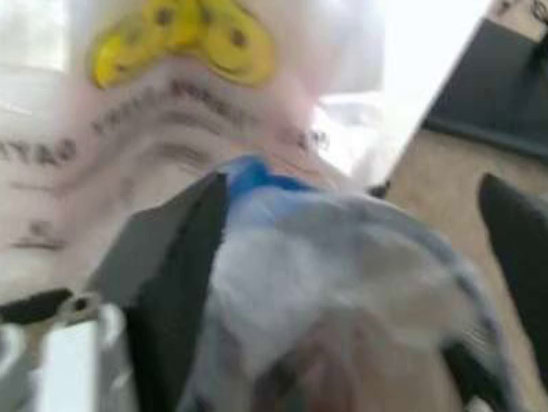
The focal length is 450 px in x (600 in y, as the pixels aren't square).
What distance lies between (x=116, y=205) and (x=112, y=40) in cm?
15.7

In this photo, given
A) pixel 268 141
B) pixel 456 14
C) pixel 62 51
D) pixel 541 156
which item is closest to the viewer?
pixel 62 51

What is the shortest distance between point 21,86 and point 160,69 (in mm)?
114

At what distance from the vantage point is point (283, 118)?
0.405 meters

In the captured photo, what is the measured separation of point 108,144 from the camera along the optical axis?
0.387 meters

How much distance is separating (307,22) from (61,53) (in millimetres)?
175

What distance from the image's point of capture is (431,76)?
69.3 centimetres

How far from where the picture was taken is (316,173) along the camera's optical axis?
431 mm

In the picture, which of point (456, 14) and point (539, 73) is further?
point (539, 73)

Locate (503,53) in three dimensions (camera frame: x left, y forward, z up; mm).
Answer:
(-714, 1337, 355)

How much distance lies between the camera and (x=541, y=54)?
1.354 meters

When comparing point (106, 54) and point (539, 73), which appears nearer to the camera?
point (106, 54)

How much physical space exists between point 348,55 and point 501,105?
3.212ft

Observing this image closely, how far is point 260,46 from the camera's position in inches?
14.71

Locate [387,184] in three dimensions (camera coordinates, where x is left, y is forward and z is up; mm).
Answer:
(-229, 891, 31)

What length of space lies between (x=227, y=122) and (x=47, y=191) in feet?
0.514

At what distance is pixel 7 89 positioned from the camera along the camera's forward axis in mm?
308

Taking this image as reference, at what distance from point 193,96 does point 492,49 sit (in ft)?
3.950

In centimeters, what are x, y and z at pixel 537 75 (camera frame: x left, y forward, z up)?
(-82.8, 133.7, 30.6)

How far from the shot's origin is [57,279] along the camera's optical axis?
1.361 feet

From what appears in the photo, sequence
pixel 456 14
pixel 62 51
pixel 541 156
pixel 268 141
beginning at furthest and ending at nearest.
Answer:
pixel 541 156 > pixel 456 14 > pixel 268 141 > pixel 62 51

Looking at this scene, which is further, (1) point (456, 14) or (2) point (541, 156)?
(2) point (541, 156)

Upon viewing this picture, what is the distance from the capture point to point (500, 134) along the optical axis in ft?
3.668
